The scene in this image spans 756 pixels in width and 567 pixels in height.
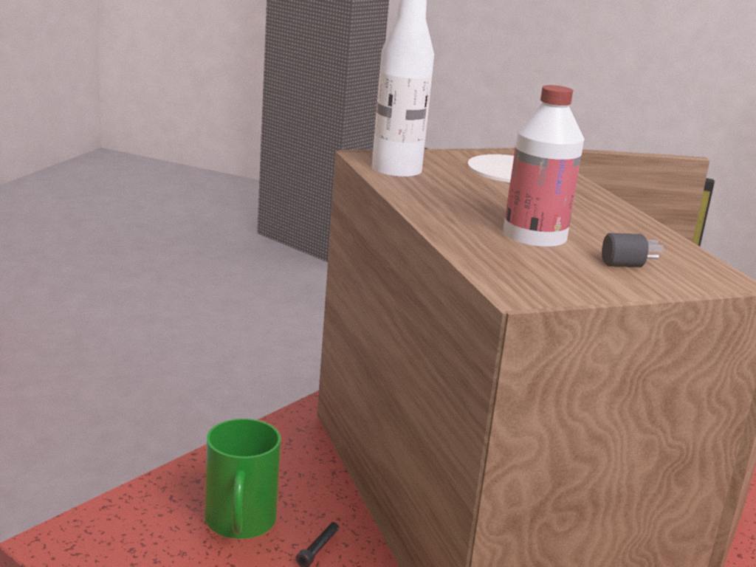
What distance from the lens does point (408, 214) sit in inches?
41.65

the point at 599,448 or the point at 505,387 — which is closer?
the point at 505,387

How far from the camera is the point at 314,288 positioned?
3.889m

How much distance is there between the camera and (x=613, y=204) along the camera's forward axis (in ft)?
3.770

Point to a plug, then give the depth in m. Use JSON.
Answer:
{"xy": [628, 249], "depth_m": 0.952}

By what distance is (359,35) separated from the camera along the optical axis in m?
3.800

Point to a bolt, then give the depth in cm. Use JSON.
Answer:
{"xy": [316, 545], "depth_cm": 112.0}

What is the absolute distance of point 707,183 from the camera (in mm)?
2637

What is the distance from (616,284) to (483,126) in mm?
3703

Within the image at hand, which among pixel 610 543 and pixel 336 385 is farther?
pixel 336 385

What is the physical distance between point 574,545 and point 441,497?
0.444 ft

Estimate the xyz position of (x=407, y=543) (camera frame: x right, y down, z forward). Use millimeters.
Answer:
(32, 280, 1091)

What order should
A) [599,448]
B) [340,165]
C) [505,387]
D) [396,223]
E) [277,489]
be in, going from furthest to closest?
[340,165]
[277,489]
[396,223]
[599,448]
[505,387]

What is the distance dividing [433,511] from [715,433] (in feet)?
0.938

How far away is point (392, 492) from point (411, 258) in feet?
0.903

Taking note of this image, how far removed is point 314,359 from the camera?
3.353 m

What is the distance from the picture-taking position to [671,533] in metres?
1.021

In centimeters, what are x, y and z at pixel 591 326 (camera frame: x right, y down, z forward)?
(18.6, 3.8, 87.9)

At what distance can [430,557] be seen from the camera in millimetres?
1032
